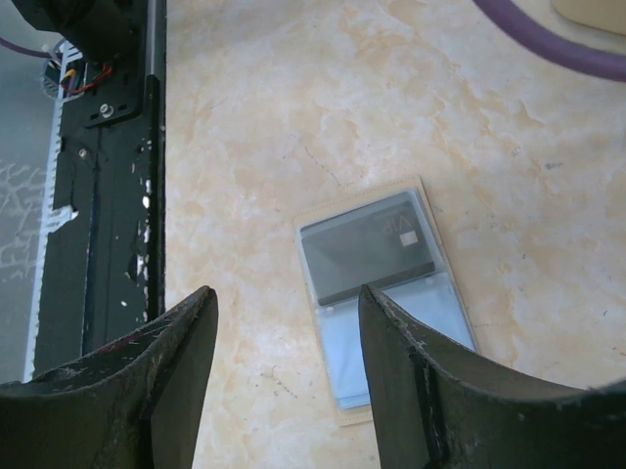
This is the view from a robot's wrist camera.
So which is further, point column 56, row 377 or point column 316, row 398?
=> Point column 316, row 398.
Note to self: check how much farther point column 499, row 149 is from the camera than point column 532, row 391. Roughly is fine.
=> 0.24 m.
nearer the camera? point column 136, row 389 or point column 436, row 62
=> Point column 136, row 389.
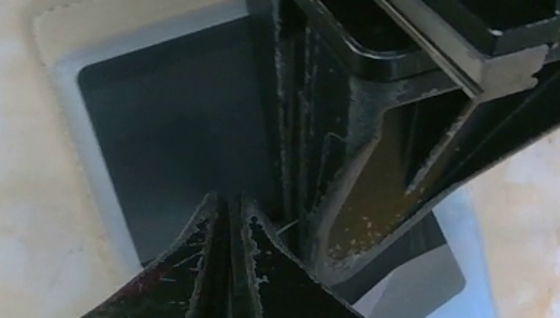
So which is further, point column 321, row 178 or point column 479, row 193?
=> Point column 479, row 193.
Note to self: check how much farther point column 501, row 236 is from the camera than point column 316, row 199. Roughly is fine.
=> 0.06 m.
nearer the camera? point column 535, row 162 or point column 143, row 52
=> Point column 143, row 52.
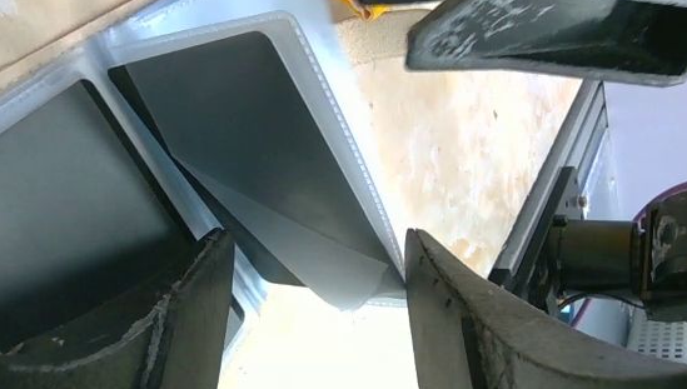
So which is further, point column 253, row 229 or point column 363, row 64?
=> Point column 363, row 64.
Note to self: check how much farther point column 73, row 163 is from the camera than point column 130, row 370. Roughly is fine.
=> 0.05 m.
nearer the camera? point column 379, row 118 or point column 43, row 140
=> Point column 43, row 140.
